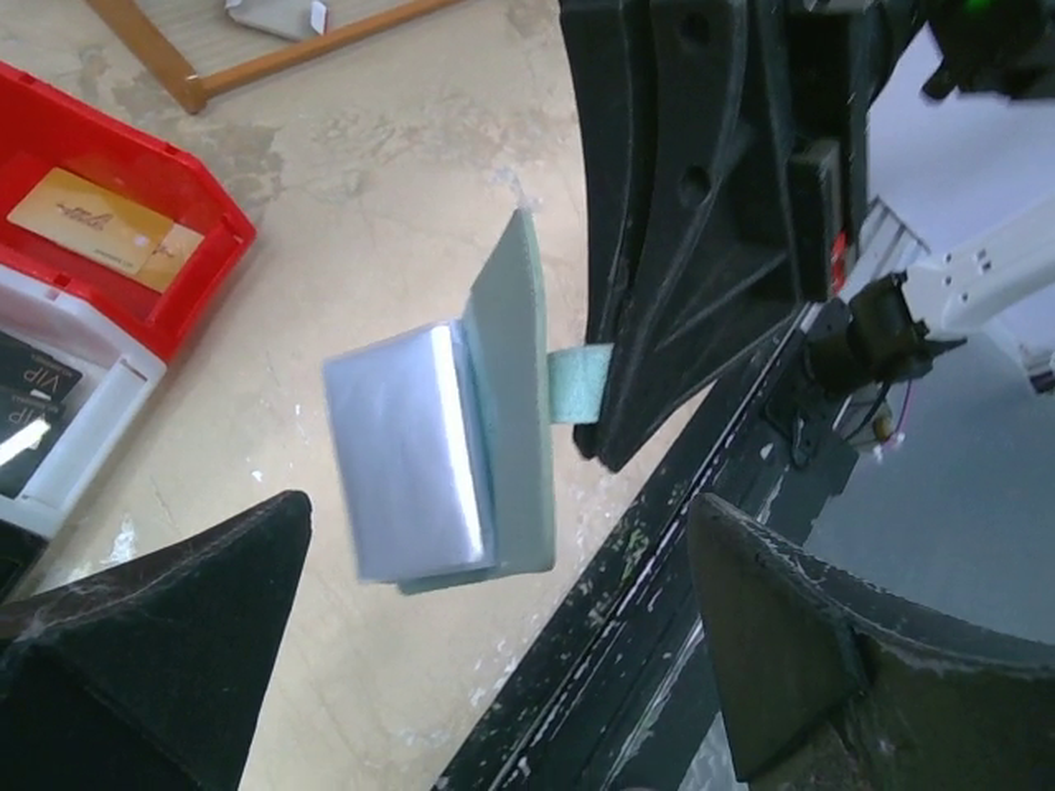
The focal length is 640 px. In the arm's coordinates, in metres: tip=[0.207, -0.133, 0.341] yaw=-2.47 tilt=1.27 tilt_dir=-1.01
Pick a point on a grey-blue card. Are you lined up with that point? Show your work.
Grey-blue card: pixel (403, 454)
Going straight down, the gripper lands at: (431, 565)
Error right in the picture ≈ -0.013 m
Error up in the picture ≈ 0.038 m
Picture right, in the arm's axes = (cos(yaw), sin(yaw)) = (cos(-2.47), sin(-2.47)) = (-0.783, -0.622)
Picture up, in the arm's axes = (-sin(yaw), cos(yaw)) = (0.622, -0.783)
Move = error right * picture right + error up * picture up = -0.013 * (-0.783, -0.622) + 0.038 * (0.622, -0.783) = (0.034, -0.022) m
New position = tip + move = (0.207, -0.133) + (0.034, -0.022) = (0.241, -0.155) m
Distance to move = sqrt(0.034^2 + (-0.022)^2) = 0.040 m
Lined up (within 0.02 m)? 0.040 >= 0.02, so no
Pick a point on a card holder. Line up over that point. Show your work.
Card holder: pixel (516, 356)
Going straight down, the gripper lands at: (431, 565)
Error right in the picture ≈ 0.011 m
Error up in the picture ≈ 0.053 m
Picture right, in the arm's axes = (cos(yaw), sin(yaw)) = (cos(-2.47), sin(-2.47)) = (-0.783, -0.622)
Picture up, in the arm's axes = (-sin(yaw), cos(yaw)) = (0.622, -0.783)
Move = error right * picture right + error up * picture up = 0.011 * (-0.783, -0.622) + 0.053 * (0.622, -0.783) = (0.024, -0.048) m
New position = tip + move = (0.207, -0.133) + (0.024, -0.048) = (0.231, -0.181) m
Distance to move = sqrt(0.024^2 + (-0.048)^2) = 0.054 m
Lined up before moving (within 0.02 m)? 0.054 >= 0.02, so no
